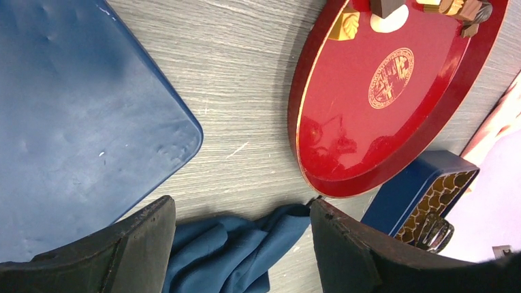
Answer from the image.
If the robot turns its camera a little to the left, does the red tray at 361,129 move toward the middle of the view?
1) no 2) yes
1
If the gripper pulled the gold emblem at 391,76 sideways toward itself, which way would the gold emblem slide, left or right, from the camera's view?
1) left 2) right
1
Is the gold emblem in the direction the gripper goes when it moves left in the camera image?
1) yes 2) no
2
